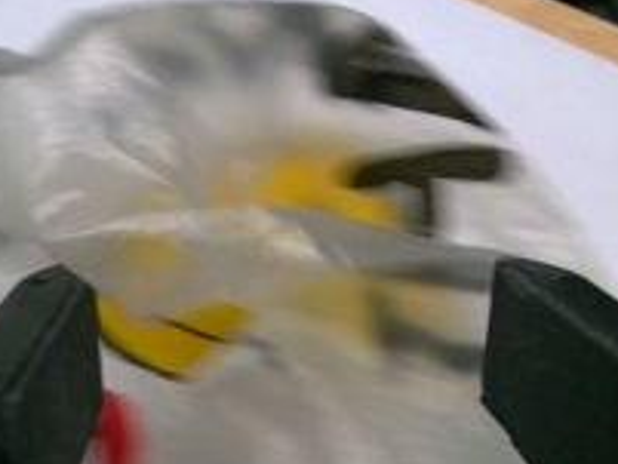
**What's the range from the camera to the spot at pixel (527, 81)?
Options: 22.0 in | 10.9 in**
10.9 in

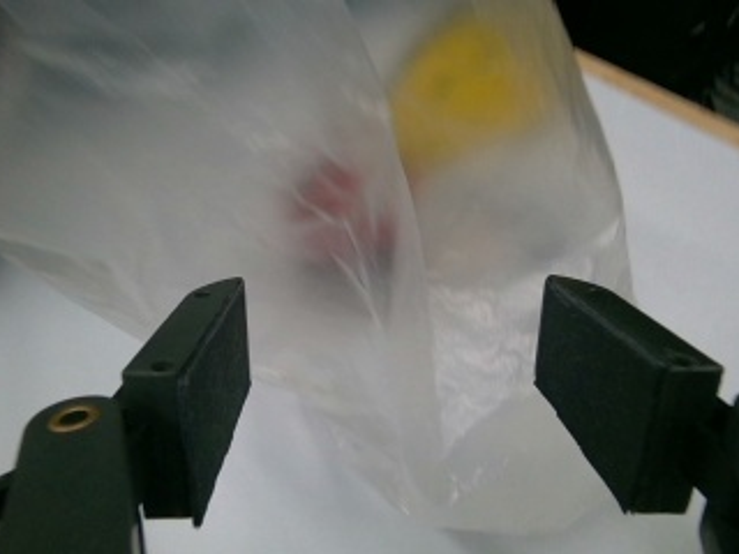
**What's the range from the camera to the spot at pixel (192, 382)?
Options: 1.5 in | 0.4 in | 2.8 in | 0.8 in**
2.8 in

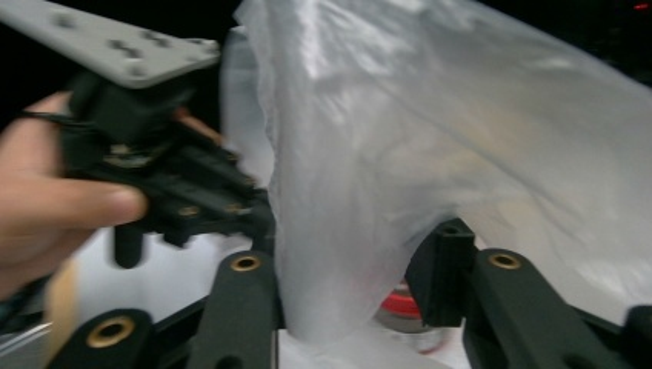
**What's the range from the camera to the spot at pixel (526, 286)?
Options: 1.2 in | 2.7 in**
2.7 in

